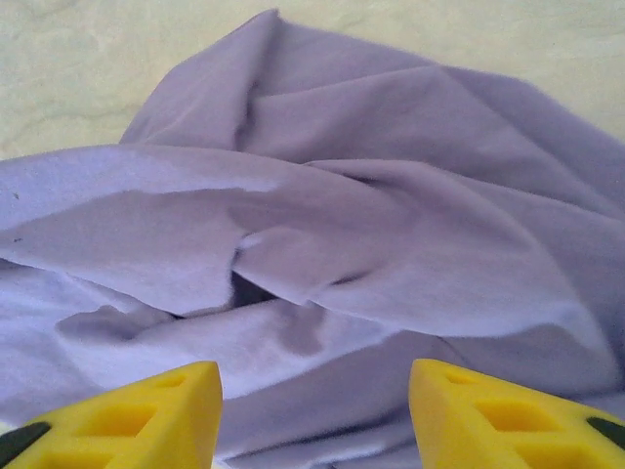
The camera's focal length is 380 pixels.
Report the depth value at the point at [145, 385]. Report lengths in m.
From the lens, the point at [145, 385] is about 0.078 m away.

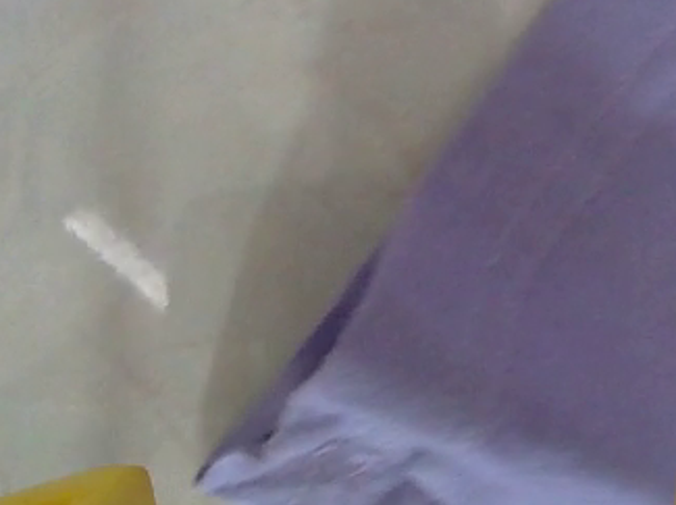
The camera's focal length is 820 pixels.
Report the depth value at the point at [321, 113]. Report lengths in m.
From the lens, the point at [321, 113] is about 0.121 m away.

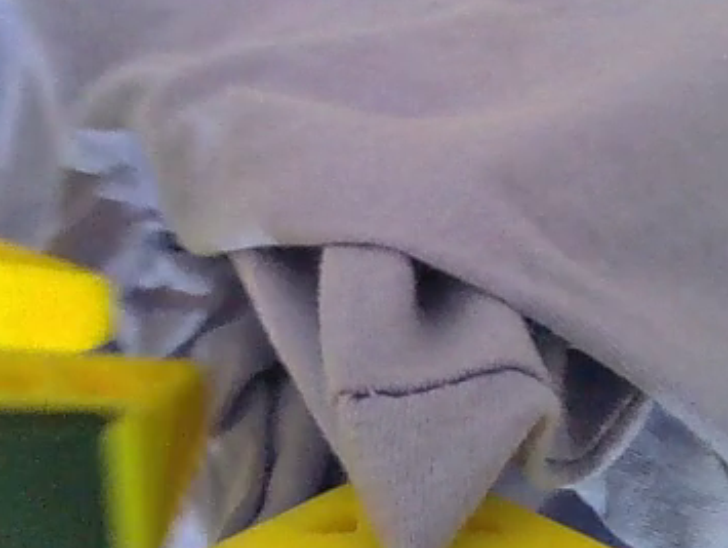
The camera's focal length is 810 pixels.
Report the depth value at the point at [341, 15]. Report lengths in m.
From the lens, the point at [341, 15] is about 0.232 m away.

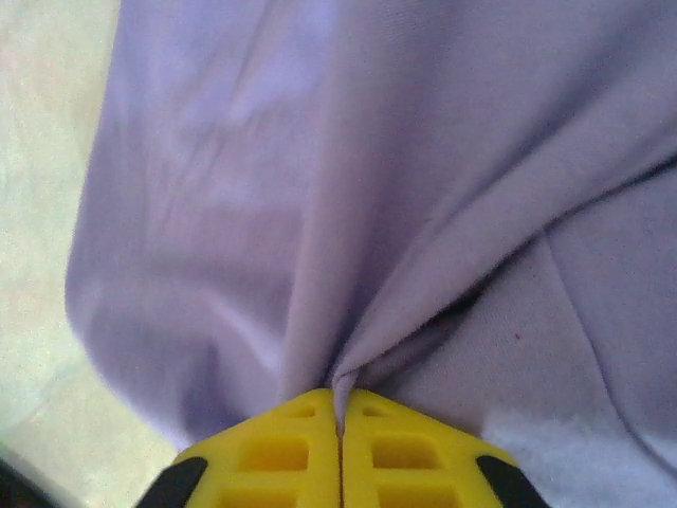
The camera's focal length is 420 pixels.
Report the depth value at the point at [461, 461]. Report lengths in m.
From the lens, the point at [461, 461] is about 0.062 m away.

